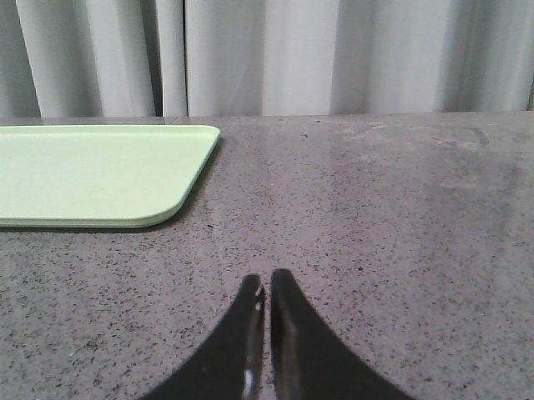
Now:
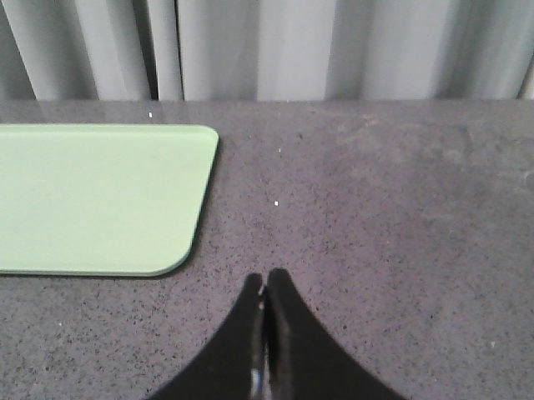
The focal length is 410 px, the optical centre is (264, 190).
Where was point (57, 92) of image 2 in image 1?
[63, 112]
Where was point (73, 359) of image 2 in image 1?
[26, 297]
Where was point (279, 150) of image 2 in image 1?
[283, 144]
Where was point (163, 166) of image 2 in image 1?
[160, 154]
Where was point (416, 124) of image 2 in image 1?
[426, 127]
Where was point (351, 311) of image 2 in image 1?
[368, 256]
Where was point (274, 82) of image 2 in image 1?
[278, 99]
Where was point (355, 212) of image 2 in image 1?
[367, 183]
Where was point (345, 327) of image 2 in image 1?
[360, 269]
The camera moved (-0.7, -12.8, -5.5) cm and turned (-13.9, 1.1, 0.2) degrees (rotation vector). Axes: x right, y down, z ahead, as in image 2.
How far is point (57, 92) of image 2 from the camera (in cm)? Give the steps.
In image 1: (63, 112)
Lens distortion: small
With the camera's turn undone = (63, 112) rotated by (13.9, -1.1, -0.2) degrees = (36, 1)
Disparity in y = 1 - 92 = -91 px
Pixels from centre = 1 - 190 = -189 px
Depth = (focal length * move down - pixels from centre * move ahead) / disparity = (410 * (-12.8) - (-189) * (-5.5)) / (-91) = (-5248 - 1039.5) / (-91) = -6287.5 / (-91) = 69.1 cm
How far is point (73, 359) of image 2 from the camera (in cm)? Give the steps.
In image 1: (26, 297)
Lens distortion: small
With the camera's turn undone = (26, 297) rotated by (13.9, -1.1, -0.2) degrees = (24, 197)
Disparity in y = 197 - 359 = -162 px
Pixels from centre = 197 - 190 = 7 px
Depth = (focal length * move down - pixels from centre * move ahead) / disparity = (410 * (-12.8) - 7 * (-5.5)) / (-162) = (-5248 - (-38.5)) / (-162) = -5209.5 / (-162) = 32.2 cm
